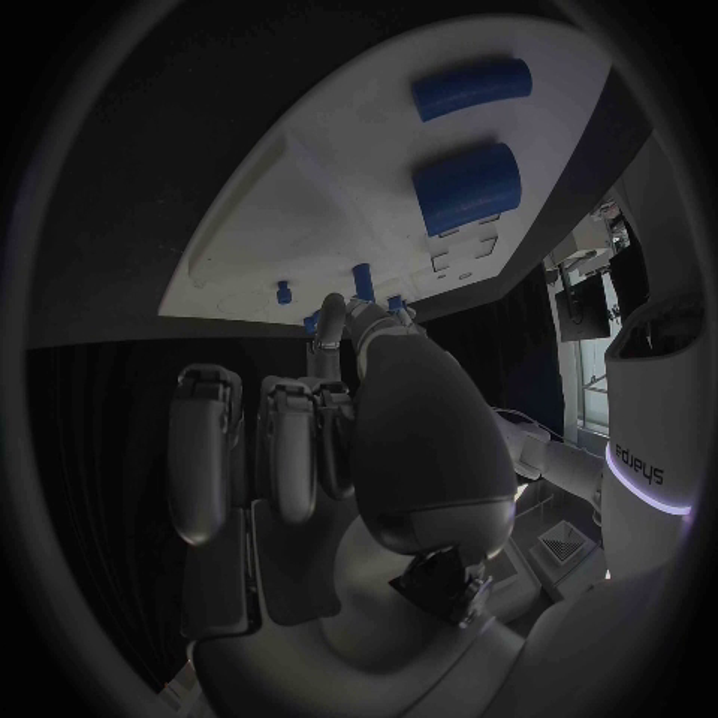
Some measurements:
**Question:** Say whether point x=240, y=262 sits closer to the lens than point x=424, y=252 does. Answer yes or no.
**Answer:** yes

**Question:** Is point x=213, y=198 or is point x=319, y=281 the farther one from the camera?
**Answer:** point x=319, y=281

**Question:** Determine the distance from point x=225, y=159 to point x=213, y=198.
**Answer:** roughly 3 centimetres

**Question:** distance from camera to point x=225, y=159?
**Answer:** roughly 7 centimetres

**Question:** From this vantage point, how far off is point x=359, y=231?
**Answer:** roughly 13 centimetres

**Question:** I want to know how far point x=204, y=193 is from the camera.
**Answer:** roughly 8 centimetres

